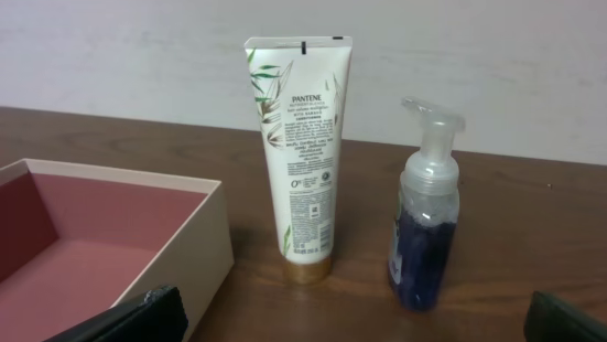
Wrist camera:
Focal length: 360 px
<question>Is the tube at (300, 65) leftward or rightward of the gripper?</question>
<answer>Left, I think.</answer>
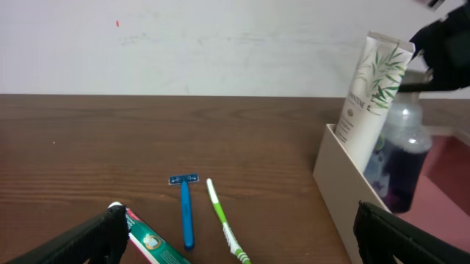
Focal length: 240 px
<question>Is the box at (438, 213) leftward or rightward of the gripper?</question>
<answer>Right, I think.</answer>
